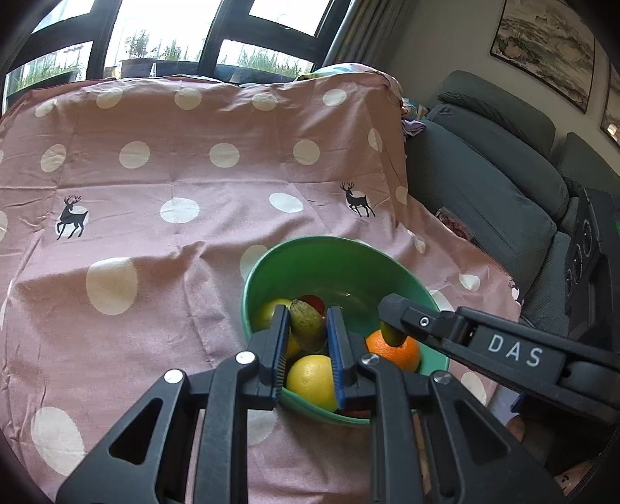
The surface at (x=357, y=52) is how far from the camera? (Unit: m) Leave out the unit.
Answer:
0.881
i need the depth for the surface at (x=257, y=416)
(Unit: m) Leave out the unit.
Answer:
0.147
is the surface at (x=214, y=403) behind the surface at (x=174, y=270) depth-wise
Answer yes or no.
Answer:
No
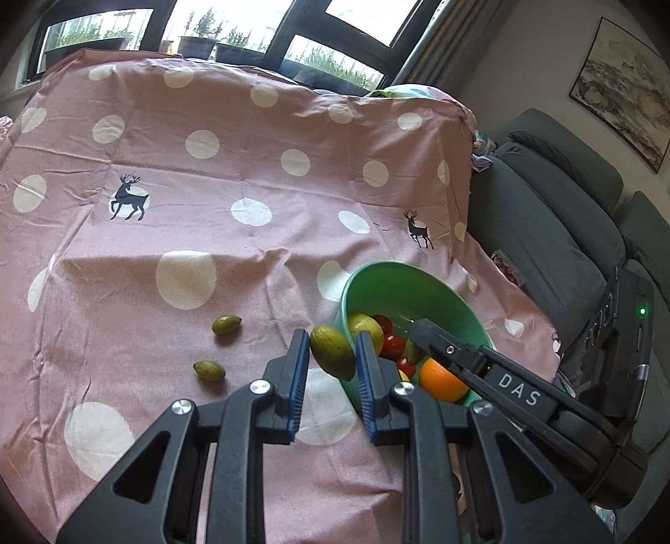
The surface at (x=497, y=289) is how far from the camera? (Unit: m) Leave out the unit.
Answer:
0.597
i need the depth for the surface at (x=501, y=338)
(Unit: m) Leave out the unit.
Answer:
0.470
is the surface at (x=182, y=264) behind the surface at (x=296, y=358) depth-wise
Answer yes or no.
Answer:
Yes
